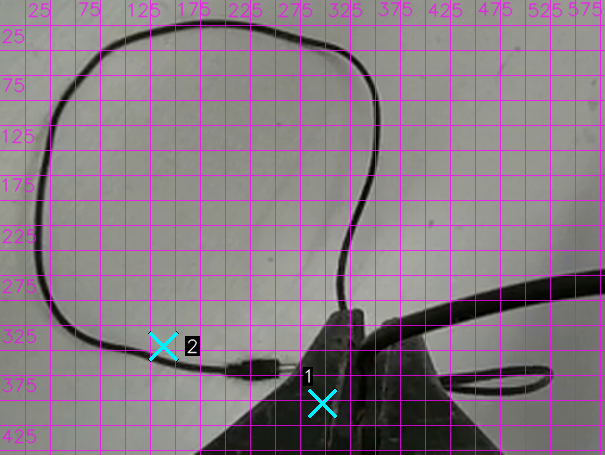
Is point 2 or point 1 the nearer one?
Point 1.
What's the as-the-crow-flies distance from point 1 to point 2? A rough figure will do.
~229 millimetres.
